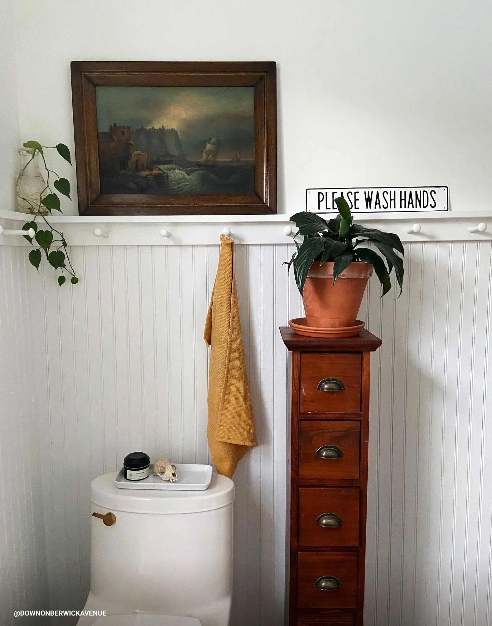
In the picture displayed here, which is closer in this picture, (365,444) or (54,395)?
(365,444)

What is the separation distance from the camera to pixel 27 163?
4.53ft

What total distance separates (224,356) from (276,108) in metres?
0.73

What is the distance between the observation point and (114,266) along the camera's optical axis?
146 centimetres

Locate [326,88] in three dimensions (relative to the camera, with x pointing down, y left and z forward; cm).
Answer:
(-65, -23, 142)

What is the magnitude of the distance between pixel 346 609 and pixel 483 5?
5.58 ft

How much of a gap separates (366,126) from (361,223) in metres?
0.29

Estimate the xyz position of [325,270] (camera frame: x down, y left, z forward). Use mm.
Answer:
(-103, -192, 1176)

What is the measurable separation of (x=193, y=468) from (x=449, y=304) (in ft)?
2.95

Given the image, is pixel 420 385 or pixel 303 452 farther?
pixel 420 385

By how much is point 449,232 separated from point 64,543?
151 centimetres

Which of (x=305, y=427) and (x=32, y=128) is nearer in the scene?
(x=305, y=427)

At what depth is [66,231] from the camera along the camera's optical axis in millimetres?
1435

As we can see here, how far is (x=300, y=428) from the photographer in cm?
120

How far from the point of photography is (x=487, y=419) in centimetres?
149

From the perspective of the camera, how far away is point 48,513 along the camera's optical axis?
1536 mm

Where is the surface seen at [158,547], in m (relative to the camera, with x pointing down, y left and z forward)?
(0.61, 0.23, 1.26)

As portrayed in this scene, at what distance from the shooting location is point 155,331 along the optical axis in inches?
58.5

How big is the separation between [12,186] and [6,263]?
236mm

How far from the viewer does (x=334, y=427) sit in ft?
3.93

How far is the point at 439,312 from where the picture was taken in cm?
146
